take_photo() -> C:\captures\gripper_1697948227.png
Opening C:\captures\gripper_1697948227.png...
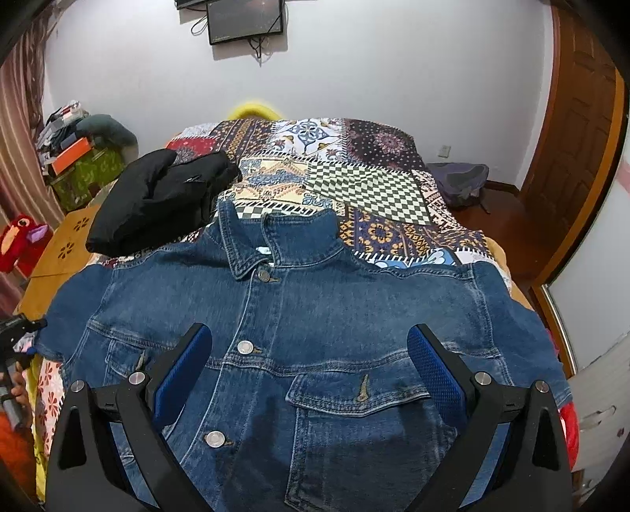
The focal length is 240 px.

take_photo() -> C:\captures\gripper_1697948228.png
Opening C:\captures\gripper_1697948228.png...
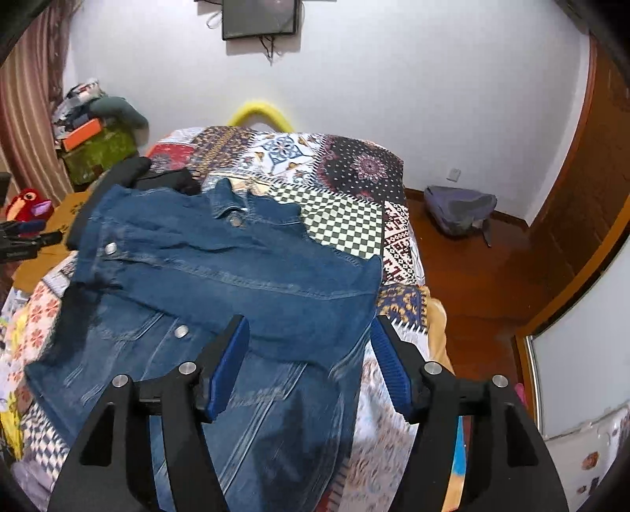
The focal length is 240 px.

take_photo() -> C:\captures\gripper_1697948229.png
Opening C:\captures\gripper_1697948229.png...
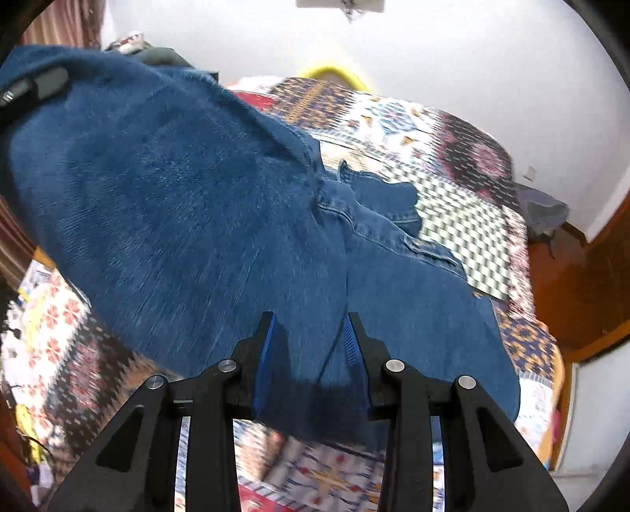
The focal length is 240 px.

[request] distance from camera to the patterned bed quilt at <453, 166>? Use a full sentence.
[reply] In camera coordinates, the patterned bed quilt at <453, 166> has a depth of 39.1 cm.
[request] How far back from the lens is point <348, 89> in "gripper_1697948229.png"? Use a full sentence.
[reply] Along the camera's viewing axis, point <348, 89> in "gripper_1697948229.png" is 46.2 cm out.
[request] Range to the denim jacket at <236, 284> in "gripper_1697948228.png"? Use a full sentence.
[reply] The depth of the denim jacket at <236, 284> in "gripper_1697948228.png" is 32.8 cm.
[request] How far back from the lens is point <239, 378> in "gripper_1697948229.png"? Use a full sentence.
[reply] The camera sees point <239, 378> in "gripper_1697948229.png" at a depth of 7.3 cm.
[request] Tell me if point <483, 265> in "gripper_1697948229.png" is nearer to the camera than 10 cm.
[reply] no
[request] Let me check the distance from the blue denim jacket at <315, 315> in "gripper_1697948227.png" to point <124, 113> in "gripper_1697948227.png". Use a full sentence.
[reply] The real-world distance between the blue denim jacket at <315, 315> in "gripper_1697948227.png" and point <124, 113> in "gripper_1697948227.png" is approximately 175.8 cm.
